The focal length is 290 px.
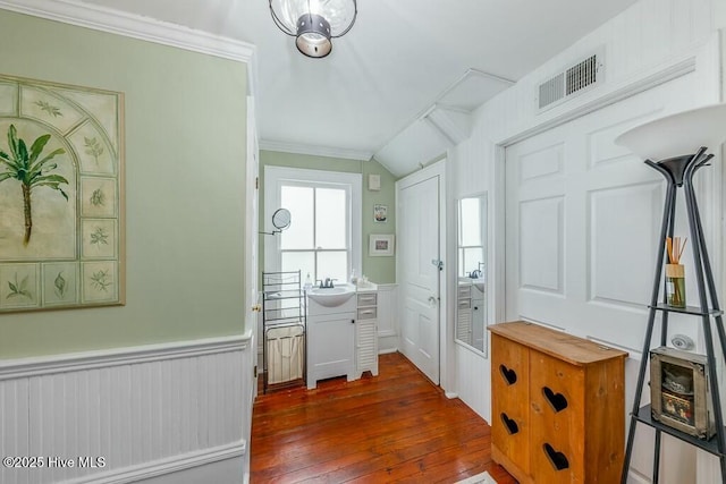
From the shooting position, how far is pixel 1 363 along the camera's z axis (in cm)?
121

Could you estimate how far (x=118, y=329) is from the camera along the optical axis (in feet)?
4.58

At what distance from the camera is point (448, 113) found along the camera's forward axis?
2.31m

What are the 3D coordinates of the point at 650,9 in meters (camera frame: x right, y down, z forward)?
(1.27, -1.03, 1.27)

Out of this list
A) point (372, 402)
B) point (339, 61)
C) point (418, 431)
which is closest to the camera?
point (339, 61)

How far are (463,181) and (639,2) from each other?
1369mm

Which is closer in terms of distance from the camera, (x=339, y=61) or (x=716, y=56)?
(x=716, y=56)

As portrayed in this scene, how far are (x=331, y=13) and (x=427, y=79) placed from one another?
103cm

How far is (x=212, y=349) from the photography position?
1538 mm

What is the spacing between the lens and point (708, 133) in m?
0.95

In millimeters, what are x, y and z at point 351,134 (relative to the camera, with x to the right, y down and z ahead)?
(-120, -1083, 2893)

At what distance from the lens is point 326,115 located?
2.45 metres

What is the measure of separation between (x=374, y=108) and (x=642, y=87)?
63.8 inches

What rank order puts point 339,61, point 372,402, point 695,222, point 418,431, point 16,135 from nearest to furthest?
1. point 695,222
2. point 16,135
3. point 339,61
4. point 418,431
5. point 372,402

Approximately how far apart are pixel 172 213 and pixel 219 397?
101 cm

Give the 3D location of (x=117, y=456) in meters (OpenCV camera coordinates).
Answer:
(-1.17, 1.02, 1.37)

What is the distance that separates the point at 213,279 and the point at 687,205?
2.09m

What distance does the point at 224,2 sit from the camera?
4.27ft

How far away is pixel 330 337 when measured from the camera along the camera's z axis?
2818mm

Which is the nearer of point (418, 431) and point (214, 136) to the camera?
point (214, 136)

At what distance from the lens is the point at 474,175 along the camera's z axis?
2.35 m

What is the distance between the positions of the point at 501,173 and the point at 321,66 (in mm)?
1451
